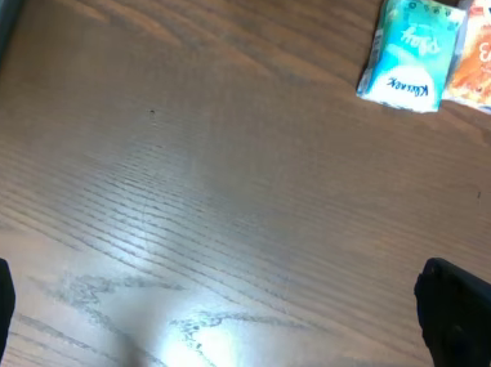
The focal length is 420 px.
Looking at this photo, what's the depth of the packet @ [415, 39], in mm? 282
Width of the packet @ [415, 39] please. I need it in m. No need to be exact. 0.05
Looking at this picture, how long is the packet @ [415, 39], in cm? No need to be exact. 8
